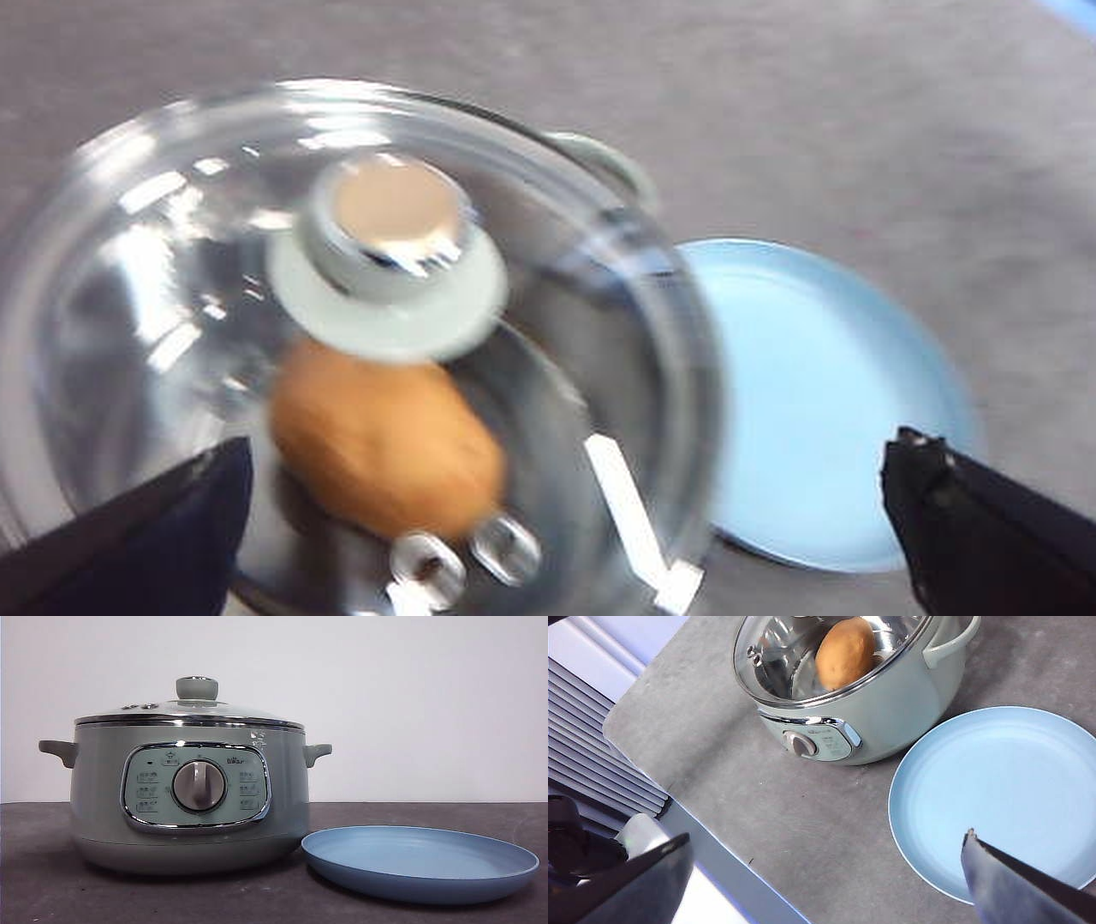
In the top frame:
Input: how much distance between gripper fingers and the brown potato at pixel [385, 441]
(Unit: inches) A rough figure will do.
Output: 8
